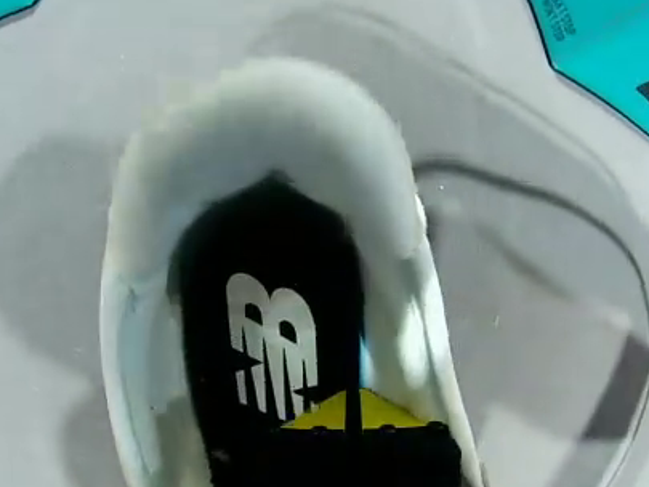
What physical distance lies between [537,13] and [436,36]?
138 millimetres

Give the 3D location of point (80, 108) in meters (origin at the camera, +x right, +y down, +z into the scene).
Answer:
(-0.128, -0.073, 0.134)

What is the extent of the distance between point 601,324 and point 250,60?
11.86 inches

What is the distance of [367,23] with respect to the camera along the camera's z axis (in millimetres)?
172

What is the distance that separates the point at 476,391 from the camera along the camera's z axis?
16.5 centimetres

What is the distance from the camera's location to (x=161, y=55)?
145 mm

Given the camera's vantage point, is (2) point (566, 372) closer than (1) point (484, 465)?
No

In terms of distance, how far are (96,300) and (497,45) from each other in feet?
0.96

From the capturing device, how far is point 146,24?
5.68 inches

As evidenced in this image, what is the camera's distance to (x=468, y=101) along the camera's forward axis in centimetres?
18.1

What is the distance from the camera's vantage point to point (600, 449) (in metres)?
0.19

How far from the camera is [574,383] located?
18.5 centimetres

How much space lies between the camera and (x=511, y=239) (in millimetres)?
178

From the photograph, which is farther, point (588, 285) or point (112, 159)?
point (588, 285)

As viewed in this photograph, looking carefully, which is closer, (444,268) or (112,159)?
(112,159)

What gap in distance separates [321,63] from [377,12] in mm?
60

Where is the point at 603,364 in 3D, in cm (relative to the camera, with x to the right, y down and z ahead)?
(22.6, 9.4, 19.4)

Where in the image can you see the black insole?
(270, 309)
